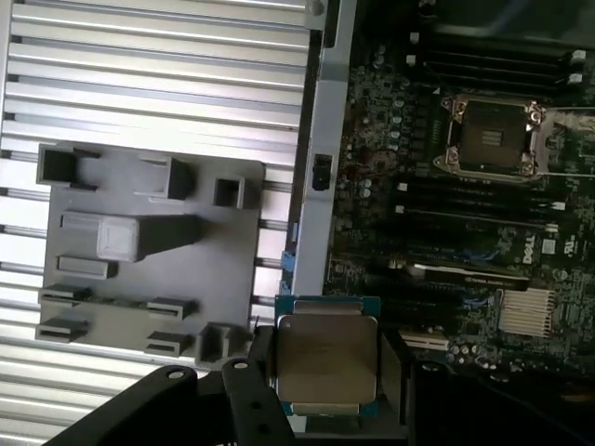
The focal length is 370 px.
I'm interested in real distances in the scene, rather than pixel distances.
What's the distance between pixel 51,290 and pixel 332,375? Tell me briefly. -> approx 32.5 cm
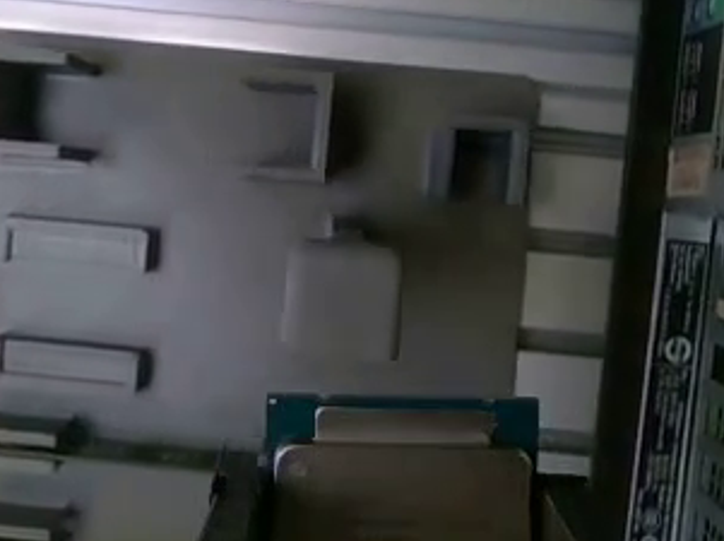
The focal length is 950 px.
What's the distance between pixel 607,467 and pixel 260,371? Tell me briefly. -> approx 13.8 cm
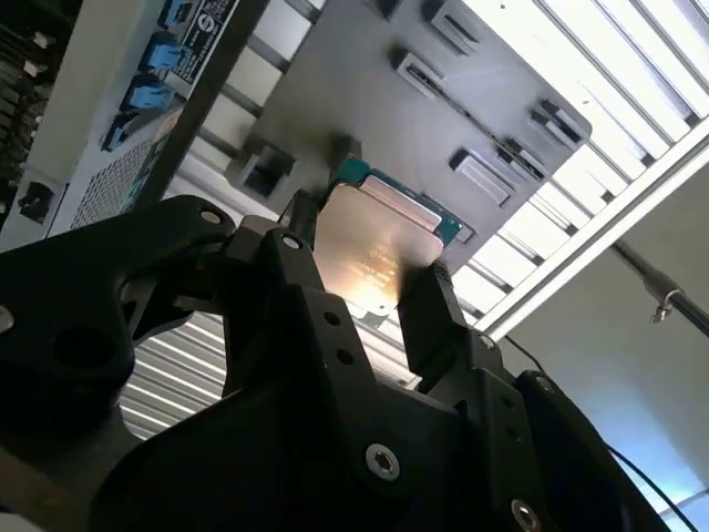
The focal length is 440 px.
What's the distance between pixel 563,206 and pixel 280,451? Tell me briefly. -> approx 38.1 cm
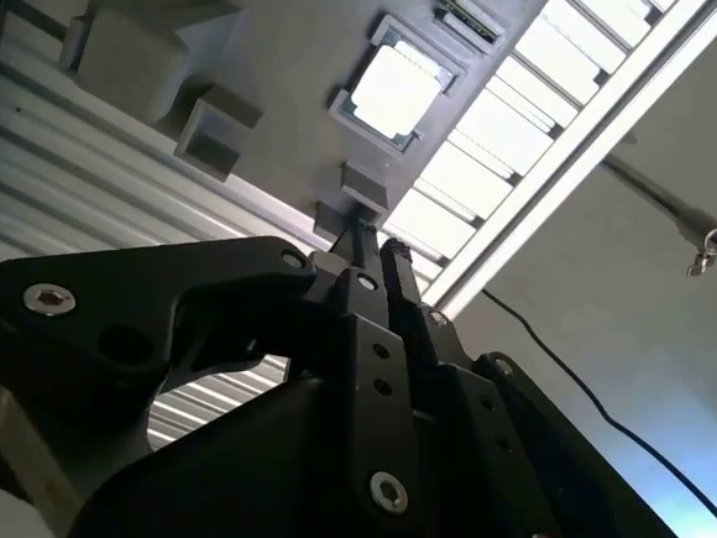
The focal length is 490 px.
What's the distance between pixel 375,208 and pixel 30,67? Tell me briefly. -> approx 22.7 cm
